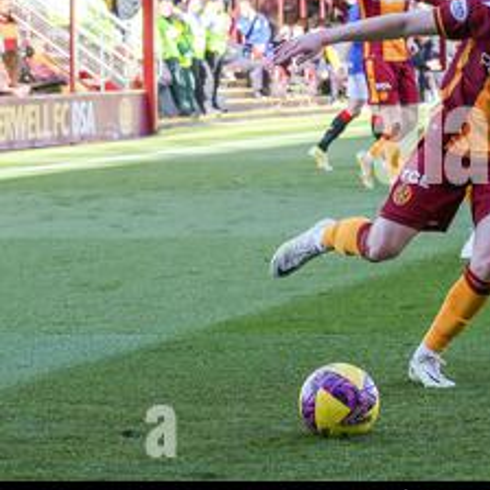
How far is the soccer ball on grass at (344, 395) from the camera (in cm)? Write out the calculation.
Edges: (297, 399), (380, 399)
Physical size ≈ 30.5 cm
Size in the image = 380 - 297 = 83 px
Focal length ≈ 2010 px
Depth = focal length * physical size / size in the image = 2010 * 30.5 / 83 = 738.6 cm
